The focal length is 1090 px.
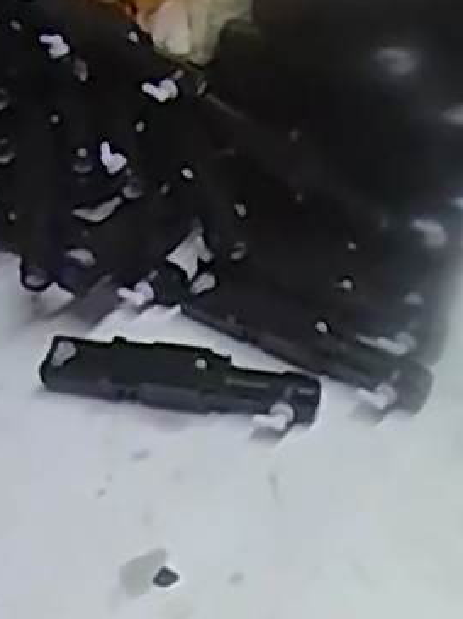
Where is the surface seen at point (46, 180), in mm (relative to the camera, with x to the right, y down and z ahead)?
(-94, -66, 558)

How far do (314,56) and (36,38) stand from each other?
0.145 meters

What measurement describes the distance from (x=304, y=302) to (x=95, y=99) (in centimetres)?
16.0

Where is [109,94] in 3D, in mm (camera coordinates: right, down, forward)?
(-62, -110, 553)

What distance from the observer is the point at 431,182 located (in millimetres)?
515

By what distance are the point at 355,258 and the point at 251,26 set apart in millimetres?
142

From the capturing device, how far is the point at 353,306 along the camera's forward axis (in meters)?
0.491

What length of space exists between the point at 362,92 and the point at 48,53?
0.163m

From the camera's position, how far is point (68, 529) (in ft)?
1.482

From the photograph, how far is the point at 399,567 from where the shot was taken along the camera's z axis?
16.98 inches

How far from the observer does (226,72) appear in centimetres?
56.2

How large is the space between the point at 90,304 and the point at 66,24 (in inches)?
5.82

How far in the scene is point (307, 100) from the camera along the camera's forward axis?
1.740 feet

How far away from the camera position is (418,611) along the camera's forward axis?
0.419m

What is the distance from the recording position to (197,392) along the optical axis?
0.480 metres

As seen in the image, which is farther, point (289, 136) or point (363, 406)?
point (289, 136)

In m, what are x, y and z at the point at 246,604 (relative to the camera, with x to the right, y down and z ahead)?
(0.006, 0.110, 0.426)

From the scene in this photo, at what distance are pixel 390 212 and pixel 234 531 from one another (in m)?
0.166

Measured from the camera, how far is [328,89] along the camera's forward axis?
525 millimetres
